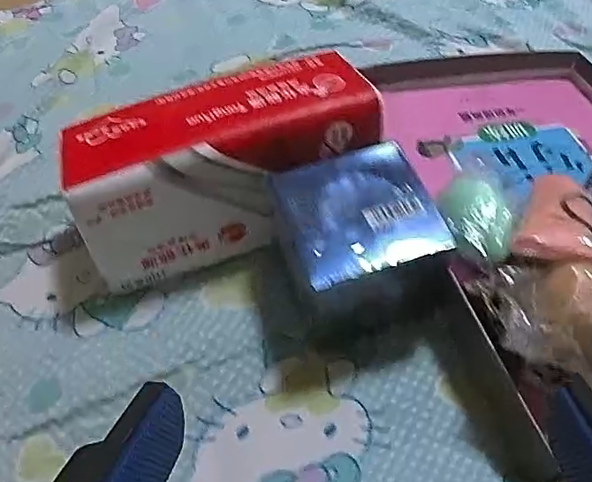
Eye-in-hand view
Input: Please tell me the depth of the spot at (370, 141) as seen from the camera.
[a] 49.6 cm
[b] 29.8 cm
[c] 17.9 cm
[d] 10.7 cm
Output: [b]
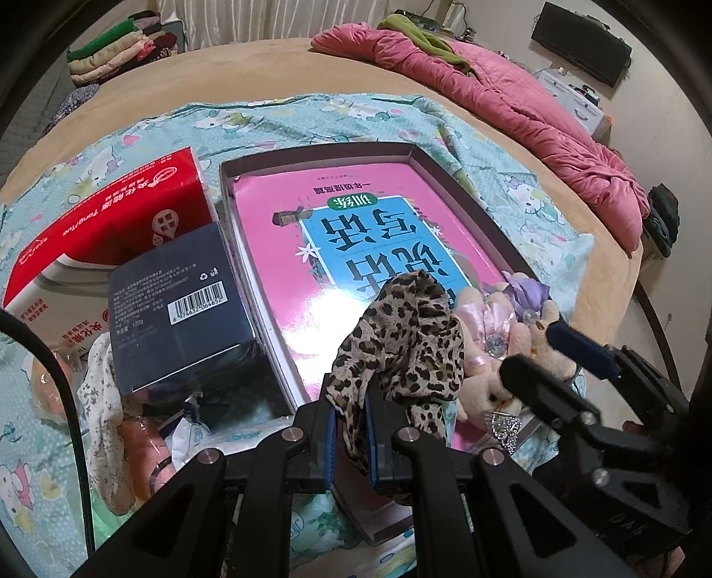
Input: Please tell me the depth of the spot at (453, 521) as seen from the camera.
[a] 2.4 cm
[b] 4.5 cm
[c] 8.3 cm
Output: [b]
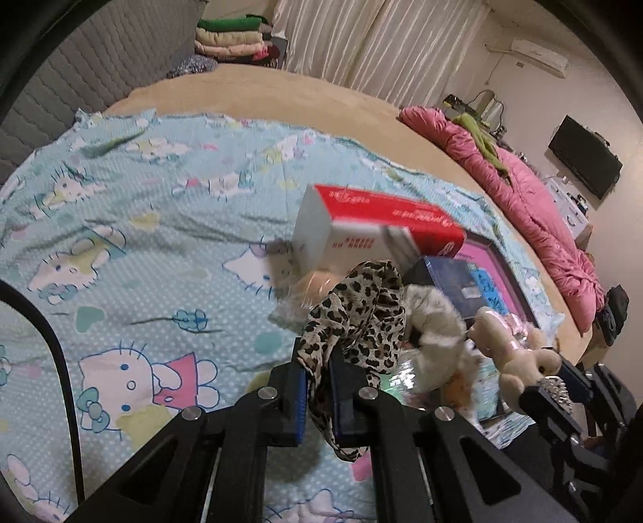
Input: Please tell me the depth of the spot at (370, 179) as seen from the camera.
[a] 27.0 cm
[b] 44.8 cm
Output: [b]
